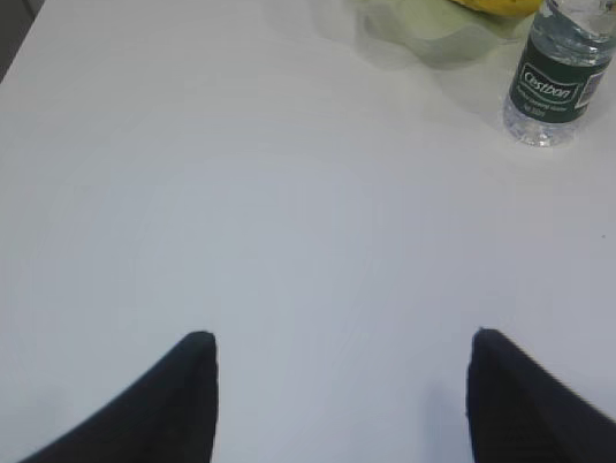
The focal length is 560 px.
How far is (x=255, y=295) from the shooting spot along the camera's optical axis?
38.6 centimetres

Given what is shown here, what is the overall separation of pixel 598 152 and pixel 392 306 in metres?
0.223

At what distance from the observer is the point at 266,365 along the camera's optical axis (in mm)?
358

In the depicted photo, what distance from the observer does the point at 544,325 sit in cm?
36.7

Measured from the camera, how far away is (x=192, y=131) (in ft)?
1.549

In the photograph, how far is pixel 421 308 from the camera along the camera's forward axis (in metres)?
0.376

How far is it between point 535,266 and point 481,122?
0.141m

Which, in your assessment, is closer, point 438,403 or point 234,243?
point 438,403

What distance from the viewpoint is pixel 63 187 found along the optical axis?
0.442m

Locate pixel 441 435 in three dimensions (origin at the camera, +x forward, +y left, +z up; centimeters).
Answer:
(33.0, -7.8, -11.9)

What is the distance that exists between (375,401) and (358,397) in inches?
0.42

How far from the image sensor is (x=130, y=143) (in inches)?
18.35

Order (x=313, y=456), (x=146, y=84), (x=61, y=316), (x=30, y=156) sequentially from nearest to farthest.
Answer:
1. (x=313, y=456)
2. (x=61, y=316)
3. (x=30, y=156)
4. (x=146, y=84)

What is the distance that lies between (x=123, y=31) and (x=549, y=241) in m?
0.425

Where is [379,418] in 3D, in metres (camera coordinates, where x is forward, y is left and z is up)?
(0.337, -0.042, -0.111)

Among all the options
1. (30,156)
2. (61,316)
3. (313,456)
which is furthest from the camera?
(30,156)

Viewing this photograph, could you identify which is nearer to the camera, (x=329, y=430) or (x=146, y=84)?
(x=329, y=430)

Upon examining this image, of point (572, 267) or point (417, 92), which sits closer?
point (572, 267)

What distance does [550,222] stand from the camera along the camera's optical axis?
0.412 m

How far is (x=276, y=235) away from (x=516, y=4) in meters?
0.298

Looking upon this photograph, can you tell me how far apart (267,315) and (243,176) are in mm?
121

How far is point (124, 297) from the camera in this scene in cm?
38.7

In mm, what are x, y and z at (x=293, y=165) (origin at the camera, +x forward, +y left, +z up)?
(451, 12, 53)
